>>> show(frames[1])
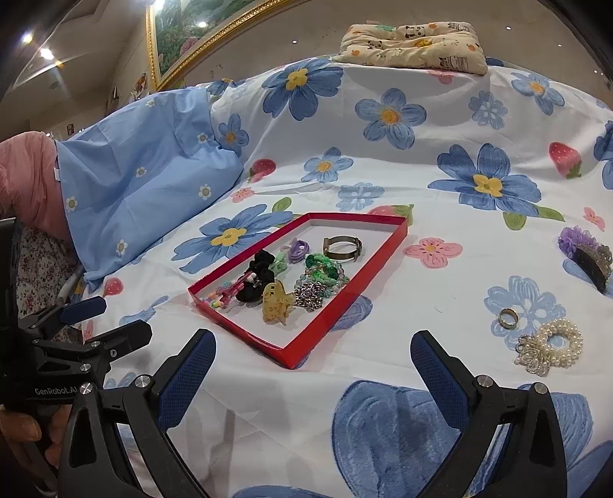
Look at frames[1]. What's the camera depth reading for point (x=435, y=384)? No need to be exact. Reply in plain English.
81 mm, roughly.
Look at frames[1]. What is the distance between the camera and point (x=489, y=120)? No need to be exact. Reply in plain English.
Around 379 mm.
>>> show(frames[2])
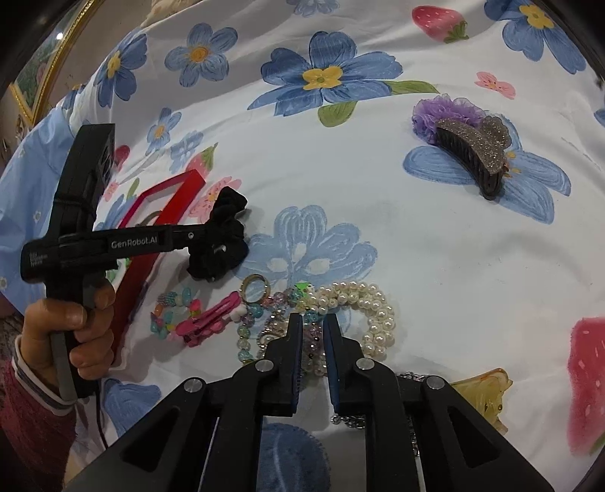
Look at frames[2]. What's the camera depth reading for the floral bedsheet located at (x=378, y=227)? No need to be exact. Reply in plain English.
It's about 155 mm away.
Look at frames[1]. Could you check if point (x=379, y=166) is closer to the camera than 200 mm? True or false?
false
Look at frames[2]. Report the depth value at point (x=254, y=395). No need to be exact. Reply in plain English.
That's 62 mm.
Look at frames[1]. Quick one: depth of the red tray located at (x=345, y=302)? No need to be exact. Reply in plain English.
Close to 236 mm.
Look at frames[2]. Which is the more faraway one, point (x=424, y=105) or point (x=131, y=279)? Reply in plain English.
That would be point (x=131, y=279).
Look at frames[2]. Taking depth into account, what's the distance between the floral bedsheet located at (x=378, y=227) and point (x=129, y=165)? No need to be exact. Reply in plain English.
Somewhere around 720 mm.
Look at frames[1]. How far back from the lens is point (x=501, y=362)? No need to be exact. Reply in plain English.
It's 135 mm away.
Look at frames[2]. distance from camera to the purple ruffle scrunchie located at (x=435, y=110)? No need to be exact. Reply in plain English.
It's about 174 mm away.
